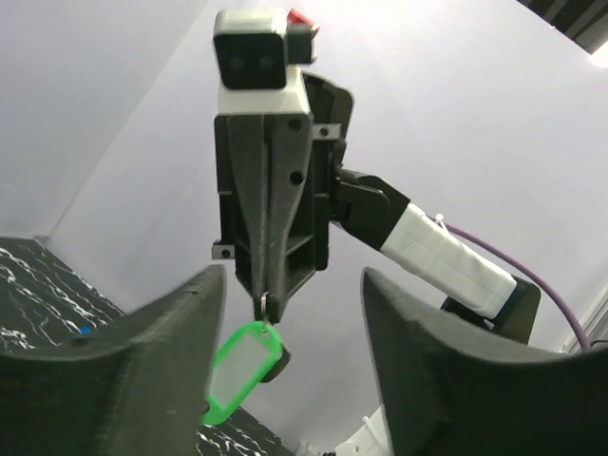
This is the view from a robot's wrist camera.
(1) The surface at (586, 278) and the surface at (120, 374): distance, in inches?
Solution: distance from the surface at (586, 278) to the surface at (120, 374) is roughly 33.2 inches
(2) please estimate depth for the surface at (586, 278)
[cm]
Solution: The distance between the lens and the surface at (586, 278) is 68.4 centimetres.
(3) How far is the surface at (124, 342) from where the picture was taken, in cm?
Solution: From the viewpoint of this photo, the surface at (124, 342) is 7.4 centimetres away.
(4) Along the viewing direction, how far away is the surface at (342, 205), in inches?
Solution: The distance between the lens and the surface at (342, 205) is 12.4 inches.
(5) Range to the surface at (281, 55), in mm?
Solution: The surface at (281, 55) lies at roughly 219 millimetres from the camera.
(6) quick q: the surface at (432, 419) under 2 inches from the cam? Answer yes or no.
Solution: No
